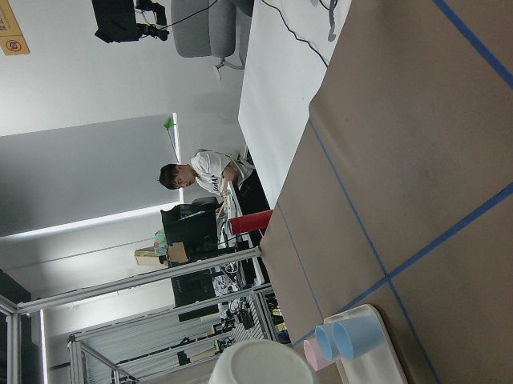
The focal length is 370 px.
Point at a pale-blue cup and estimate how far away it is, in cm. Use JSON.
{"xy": [358, 335], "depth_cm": 70.4}
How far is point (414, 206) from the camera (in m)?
0.58
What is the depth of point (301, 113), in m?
1.14
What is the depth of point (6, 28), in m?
2.34
